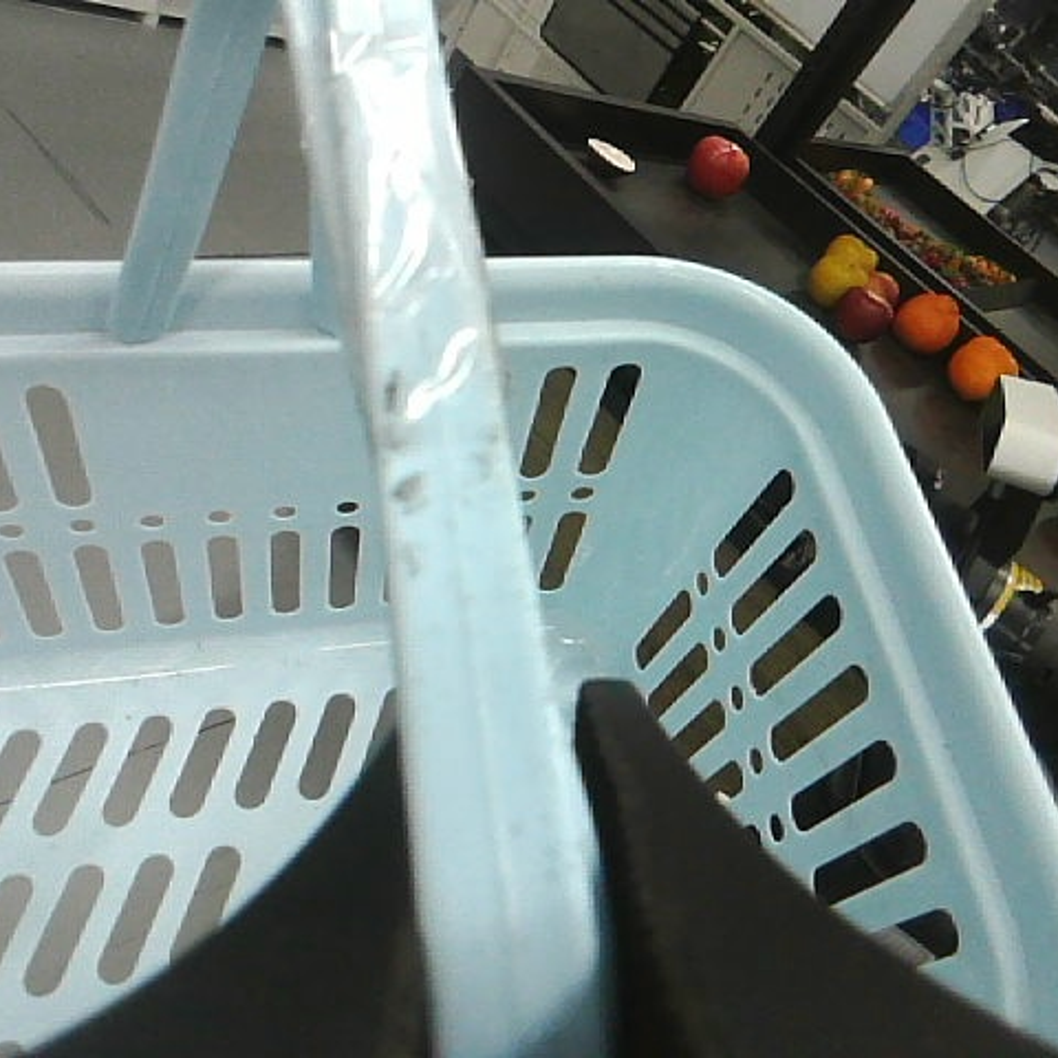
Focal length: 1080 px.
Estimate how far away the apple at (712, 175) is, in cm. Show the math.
Physical size ≈ 8.6 cm
Endpoints: (703, 195), (730, 142)
Size in the image = √((730 − 703)² + (195 − 142)²) = 59 px
Distance = focal length × physical size / size in the image = 1080 × 8.6 / 59 = 157.4 cm
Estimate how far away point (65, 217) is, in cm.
202.5
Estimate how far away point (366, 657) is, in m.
0.343
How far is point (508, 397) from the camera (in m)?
0.276
